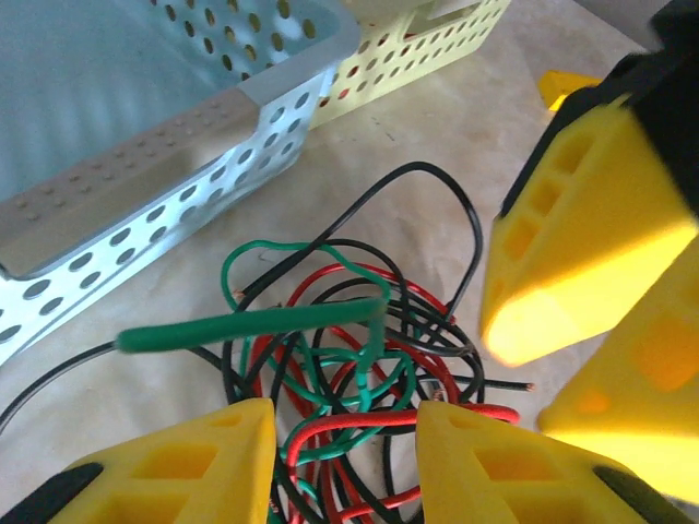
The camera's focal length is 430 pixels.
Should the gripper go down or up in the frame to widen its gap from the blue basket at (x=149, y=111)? Down
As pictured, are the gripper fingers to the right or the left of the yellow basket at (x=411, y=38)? Left
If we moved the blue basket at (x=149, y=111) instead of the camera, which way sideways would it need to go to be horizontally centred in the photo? Right
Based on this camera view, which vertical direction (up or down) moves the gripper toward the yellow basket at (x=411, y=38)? Up
